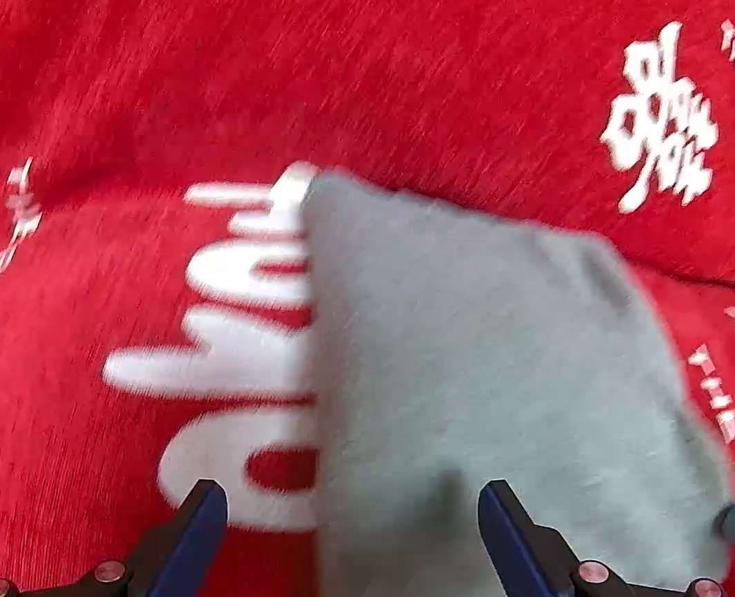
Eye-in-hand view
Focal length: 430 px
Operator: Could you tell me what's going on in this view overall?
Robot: A piece of soft grey fabric lies on a fuzzy red cloth printed with white lettering and designs. The dark fingers of a gripper reach in from the bottom edge, and parts of the picture look a bit blurry.
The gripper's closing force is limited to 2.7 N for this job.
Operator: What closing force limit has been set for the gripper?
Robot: The closing force limit is 2.7 N.
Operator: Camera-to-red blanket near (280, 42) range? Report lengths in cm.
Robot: Roughly 25 cm.
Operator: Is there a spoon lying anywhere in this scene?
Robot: No, there is no spoon in view.
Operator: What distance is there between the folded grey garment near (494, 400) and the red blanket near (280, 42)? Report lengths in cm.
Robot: Roughly 26 cm.
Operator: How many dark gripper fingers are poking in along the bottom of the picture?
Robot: Two.
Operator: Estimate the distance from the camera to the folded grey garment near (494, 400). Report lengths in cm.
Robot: Roughly 16 cm.
